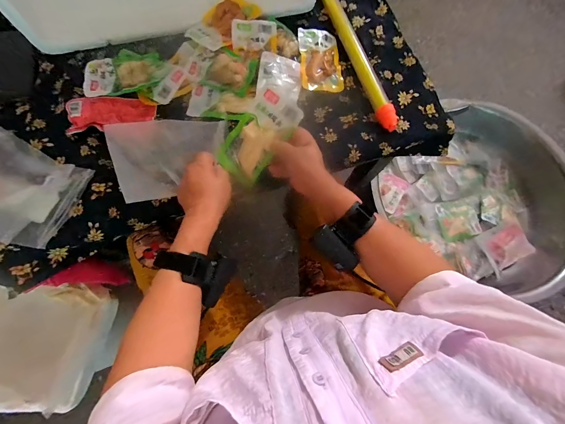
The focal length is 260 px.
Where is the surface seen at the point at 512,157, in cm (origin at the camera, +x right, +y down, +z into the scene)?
(79.5, -18.8, 89.3)

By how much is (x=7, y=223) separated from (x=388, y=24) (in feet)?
2.453

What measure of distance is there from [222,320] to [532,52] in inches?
61.70

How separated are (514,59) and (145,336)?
163.5 centimetres

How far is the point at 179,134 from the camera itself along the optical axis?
411 mm

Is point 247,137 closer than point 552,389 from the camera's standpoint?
No

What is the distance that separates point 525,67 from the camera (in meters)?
1.104

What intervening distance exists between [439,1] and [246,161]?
1706 millimetres

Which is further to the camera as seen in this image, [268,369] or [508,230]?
[508,230]

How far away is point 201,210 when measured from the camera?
1.097 ft

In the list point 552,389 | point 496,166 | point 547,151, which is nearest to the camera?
point 552,389

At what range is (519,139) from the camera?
0.857m

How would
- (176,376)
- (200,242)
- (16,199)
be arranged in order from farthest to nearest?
(16,199) → (200,242) → (176,376)

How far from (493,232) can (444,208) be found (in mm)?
162

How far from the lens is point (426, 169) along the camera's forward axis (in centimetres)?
88.5

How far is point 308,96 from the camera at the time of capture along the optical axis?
0.475m

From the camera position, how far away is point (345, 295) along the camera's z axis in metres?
0.396

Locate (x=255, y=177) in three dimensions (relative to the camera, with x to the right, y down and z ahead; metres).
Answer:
(-0.042, -0.053, 0.395)

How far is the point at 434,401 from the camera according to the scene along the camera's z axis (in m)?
0.175

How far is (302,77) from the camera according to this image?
48.0 cm

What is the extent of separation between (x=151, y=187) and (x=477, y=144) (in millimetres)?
1055

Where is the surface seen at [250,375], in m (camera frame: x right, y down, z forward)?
(-0.028, 0.144, 0.227)
